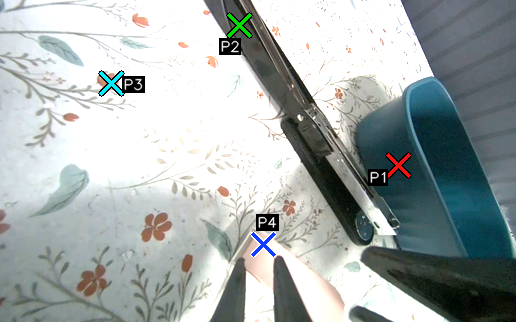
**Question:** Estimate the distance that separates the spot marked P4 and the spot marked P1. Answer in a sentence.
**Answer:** That's roughly 17.2 centimetres.

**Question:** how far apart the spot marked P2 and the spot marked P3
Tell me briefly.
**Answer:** Around 10.9 centimetres.

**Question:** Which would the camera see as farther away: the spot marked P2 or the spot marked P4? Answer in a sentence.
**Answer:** The more distant is the spot marked P2.

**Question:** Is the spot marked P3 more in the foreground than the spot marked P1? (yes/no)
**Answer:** yes

